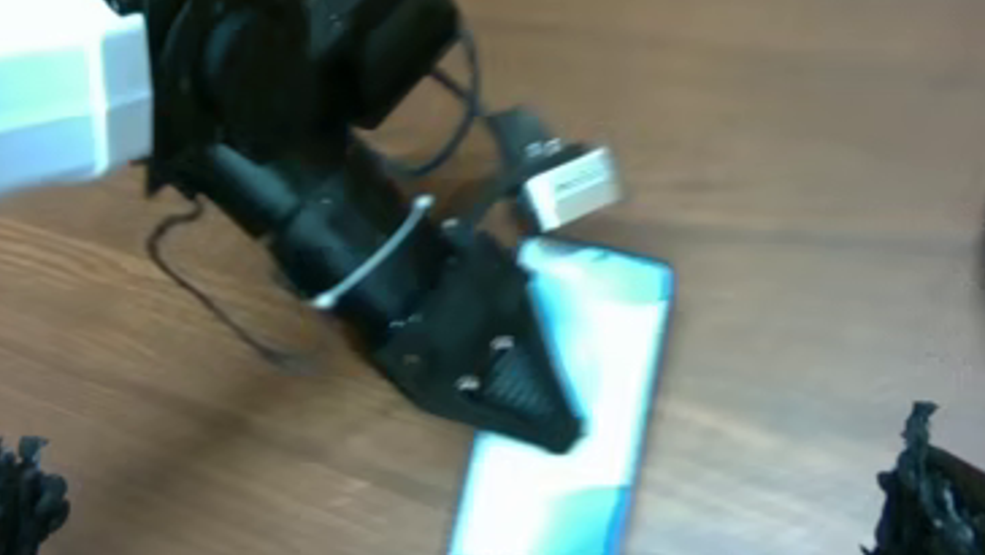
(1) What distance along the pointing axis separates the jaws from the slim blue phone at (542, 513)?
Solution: About 8.4 inches along the axis.
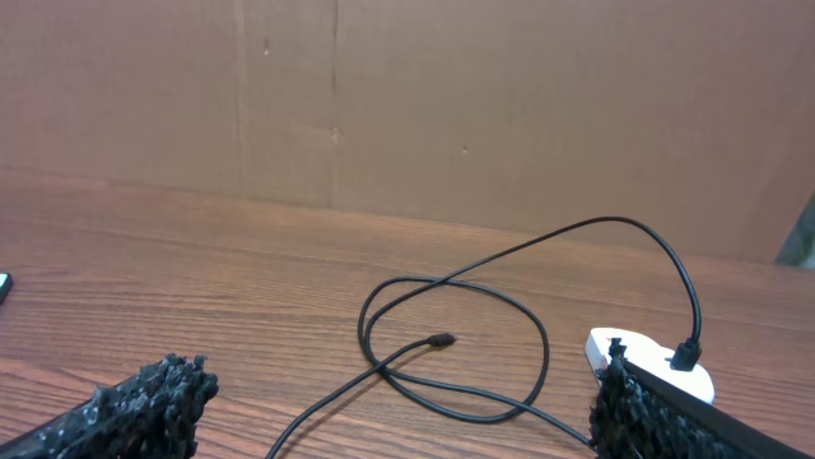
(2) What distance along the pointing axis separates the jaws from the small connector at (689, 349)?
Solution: About 6.0 inches along the axis.
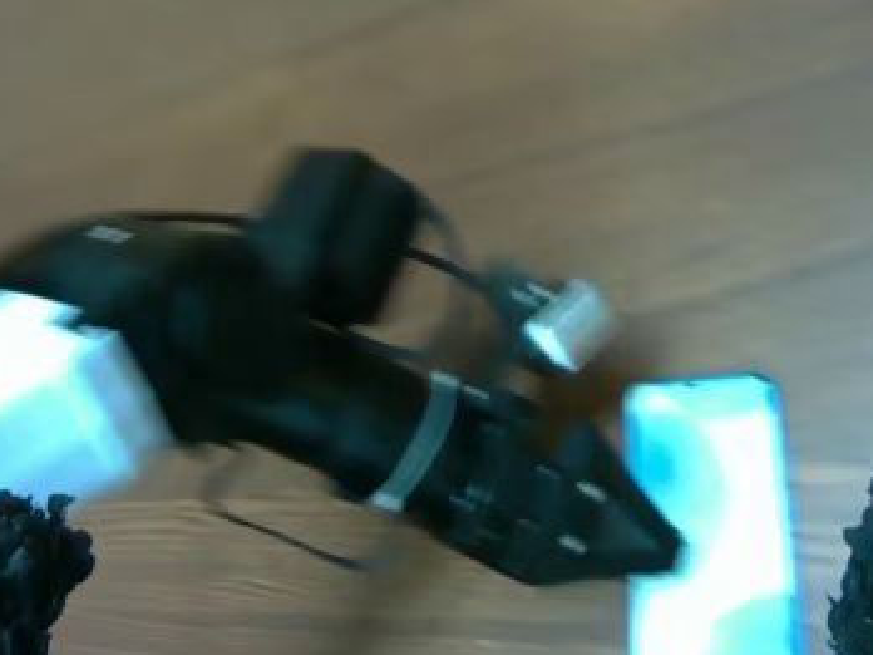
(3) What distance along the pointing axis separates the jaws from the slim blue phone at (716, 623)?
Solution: About 7.8 inches along the axis.
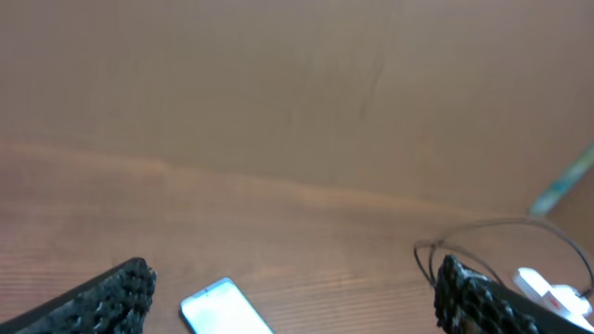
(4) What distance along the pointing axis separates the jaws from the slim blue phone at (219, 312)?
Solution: About 7.1 inches along the axis.
